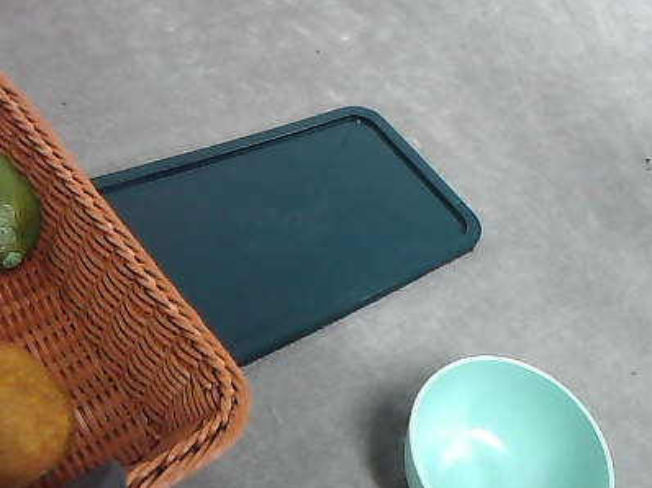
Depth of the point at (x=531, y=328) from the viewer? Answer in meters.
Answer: 0.522 meters
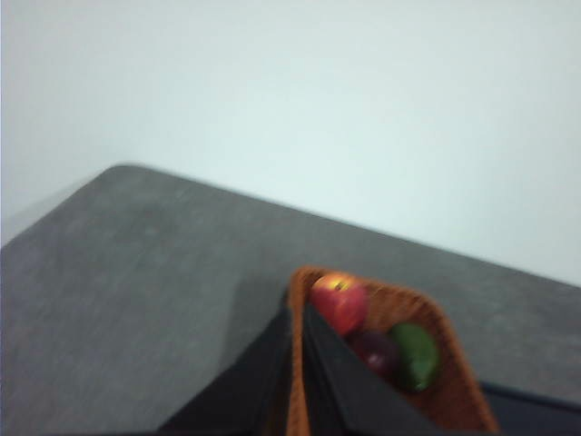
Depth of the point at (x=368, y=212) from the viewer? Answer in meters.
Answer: 0.797 meters
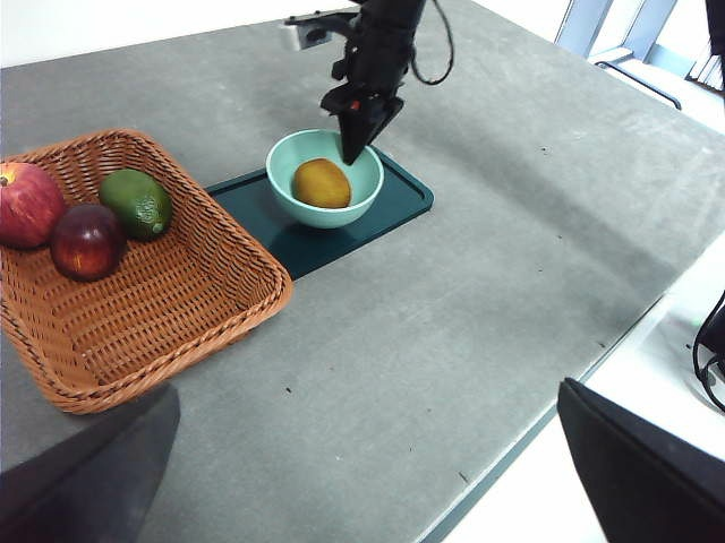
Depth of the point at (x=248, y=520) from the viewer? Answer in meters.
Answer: 0.361 meters
